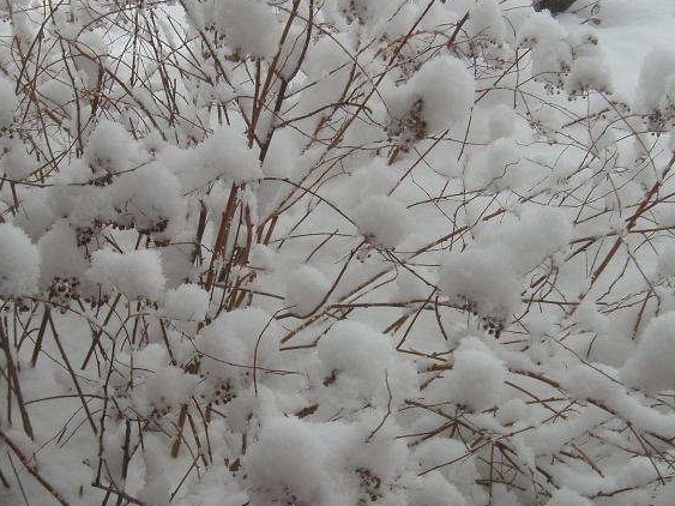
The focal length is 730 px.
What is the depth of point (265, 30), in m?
0.77
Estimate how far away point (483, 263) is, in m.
0.69
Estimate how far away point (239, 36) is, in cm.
77.2
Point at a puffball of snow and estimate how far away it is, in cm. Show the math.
Location: (302, 468)
Opposite edges: (258, 440), (354, 501)
Size in the image = sqrt((354 - 258)^2 + (501 - 440)^2) = 114 px
Physical size ≈ 8.8 cm
Depth = focal length * physical size / size in the image = 730 * 8.8 / 114 = 56.4 cm
